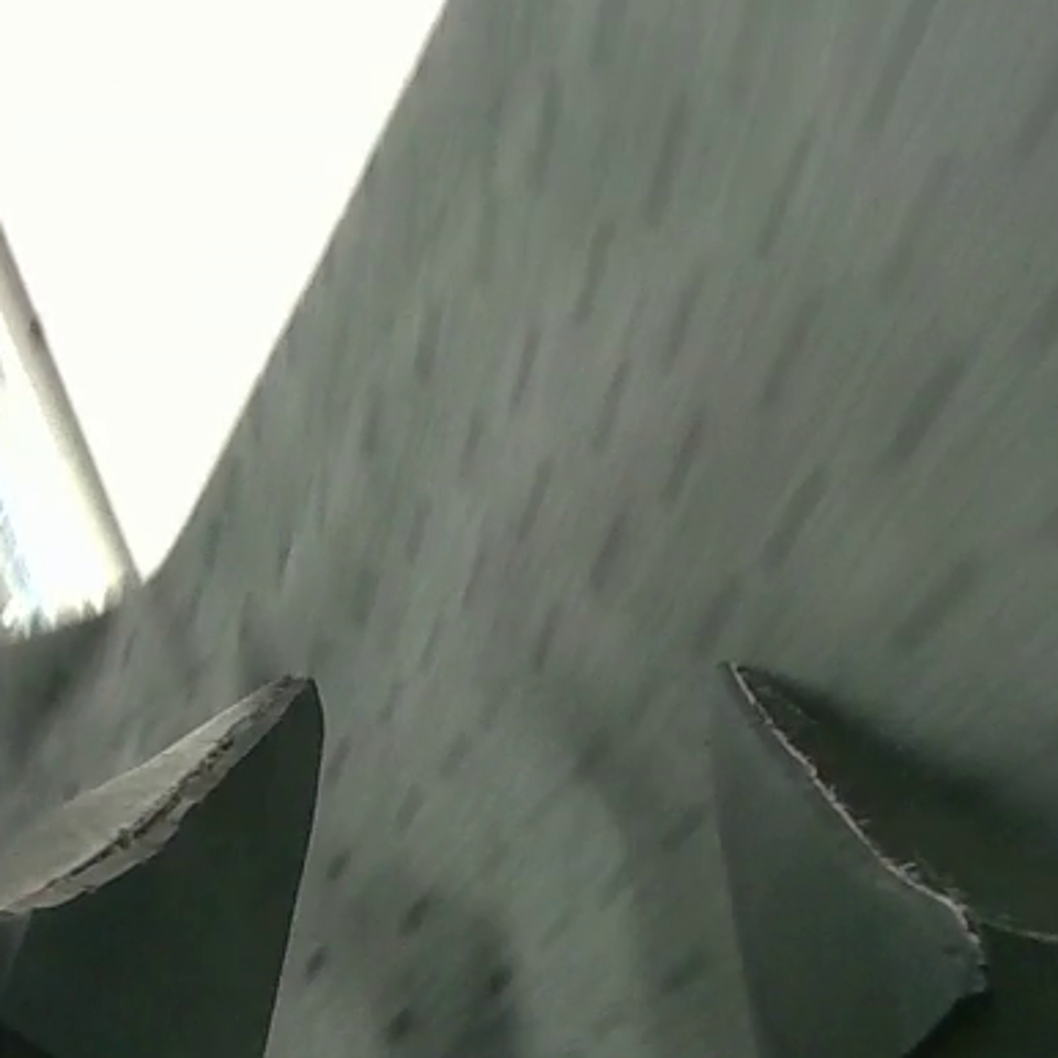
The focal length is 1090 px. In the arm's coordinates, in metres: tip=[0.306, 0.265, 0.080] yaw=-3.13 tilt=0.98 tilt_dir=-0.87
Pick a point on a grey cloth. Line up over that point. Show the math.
Grey cloth: at (883, 300)
Spot straight below the gripper: (632, 658)
Error right in the image ≈ 0.039 m
Error up in the image ≈ 0.053 m
Image right, in the arm's axes = (cos(yaw), sin(yaw)) = (cos(-3.13), sin(-3.13)) = (-1.000, -0.012)
Image up, in the arm's axes = (-sin(yaw), cos(yaw)) = (0.012, -1.000)
Move = error right * image right + error up * image up = 0.039 * (-1.000, -0.012) + 0.053 * (0.012, -1.000) = (-0.038, -0.053) m
New position = tip + move = (0.306, 0.265) + (-0.038, -0.053) = (0.268, 0.212) m
Length of the move = sqrt((-0.038)^2 + (-0.053)^2) = 0.065 m
Lined up already (within 0.02 m)? 0.065 >= 0.02, so no
